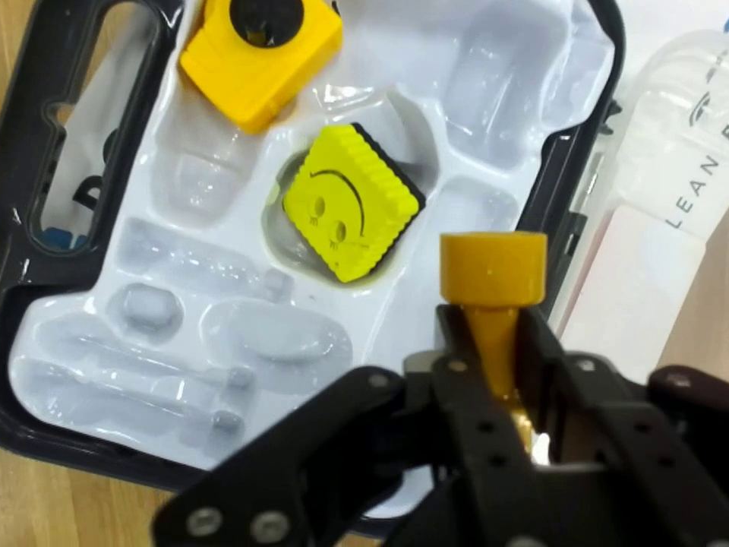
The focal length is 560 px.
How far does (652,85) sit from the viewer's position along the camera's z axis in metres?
0.312

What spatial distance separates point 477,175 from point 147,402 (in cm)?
18.1

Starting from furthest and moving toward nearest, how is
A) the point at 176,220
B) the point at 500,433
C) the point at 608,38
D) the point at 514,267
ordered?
1. the point at 608,38
2. the point at 176,220
3. the point at 514,267
4. the point at 500,433

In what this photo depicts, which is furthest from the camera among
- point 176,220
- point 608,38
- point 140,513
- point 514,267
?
point 140,513

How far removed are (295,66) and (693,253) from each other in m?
0.271

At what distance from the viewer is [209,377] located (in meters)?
0.254

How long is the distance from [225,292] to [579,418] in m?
0.174

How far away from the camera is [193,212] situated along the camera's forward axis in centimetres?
23.9

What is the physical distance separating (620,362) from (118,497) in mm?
360

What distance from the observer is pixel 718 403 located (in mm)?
108

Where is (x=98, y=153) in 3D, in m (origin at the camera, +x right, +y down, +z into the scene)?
(-0.112, -0.051, 0.241)

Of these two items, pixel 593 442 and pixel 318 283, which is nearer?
pixel 593 442

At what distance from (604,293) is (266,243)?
0.694 feet

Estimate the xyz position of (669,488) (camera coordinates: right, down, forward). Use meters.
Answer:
(0.044, 0.031, 0.078)

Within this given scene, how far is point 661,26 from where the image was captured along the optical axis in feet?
1.037

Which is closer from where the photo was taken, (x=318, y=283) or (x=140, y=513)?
(x=318, y=283)

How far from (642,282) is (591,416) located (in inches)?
10.70

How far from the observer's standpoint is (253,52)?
0.229m

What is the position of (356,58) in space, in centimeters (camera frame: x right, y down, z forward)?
(-0.3, -9.9, 25.6)

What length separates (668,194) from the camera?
0.335 meters

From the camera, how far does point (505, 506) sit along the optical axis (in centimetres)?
7.5

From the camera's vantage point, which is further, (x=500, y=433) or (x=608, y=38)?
(x=608, y=38)

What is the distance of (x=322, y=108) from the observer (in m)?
0.246
